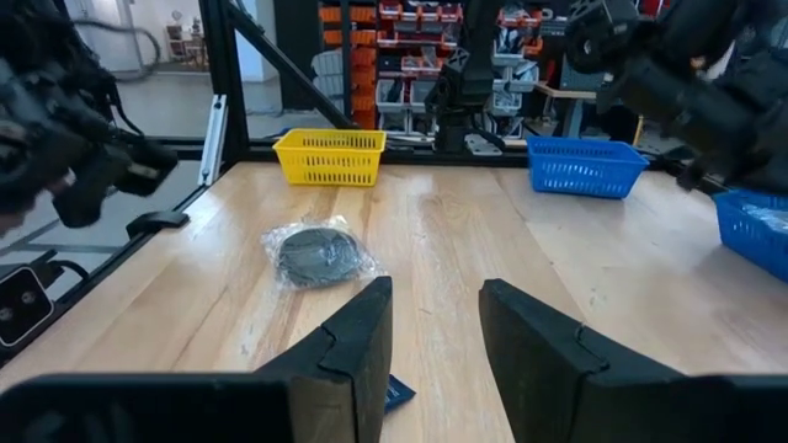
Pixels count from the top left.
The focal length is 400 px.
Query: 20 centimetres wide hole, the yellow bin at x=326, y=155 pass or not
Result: Yes
